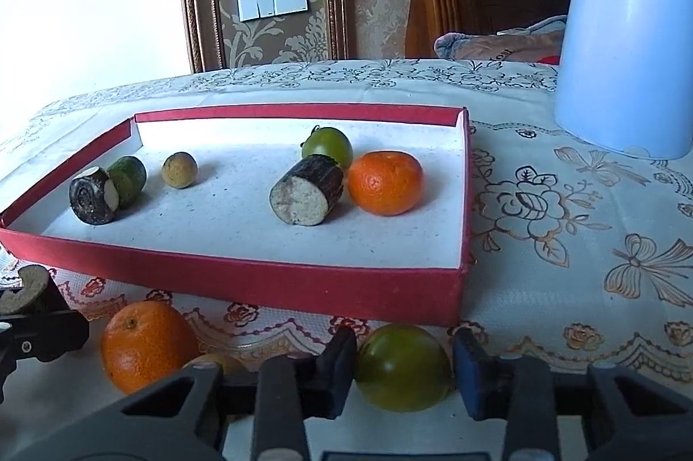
Query: Printing this photo line by line beginning at the top, would the orange near x=384, y=180 start printing earlier than the pale blue kettle?
Result: No.
Query: To slide the pale blue kettle until it touches the green fruit near x=330, y=142, which way, left or right, must the pale blue kettle be pushed as seen in the image?
Result: Left.
Query: If a horizontal line sweeps up the photo from its bottom edge, which would it touch first, the orange near x=384, y=180 or the green tomato near x=400, y=367?
Result: The green tomato.
Query: Would pushing the pale blue kettle to the left, as seen from the camera, move it toward the orange near x=384, y=180?
Result: Yes.
Query: If the robot collected items in top-down order as shown in the photo, which of the green tomato near x=400, y=367 or the pale blue kettle would be collected earlier?
Result: The pale blue kettle.
Query: Would a student be correct in claiming the camera is closer to the pale blue kettle than to the green tomato near x=400, y=367?
Result: No.
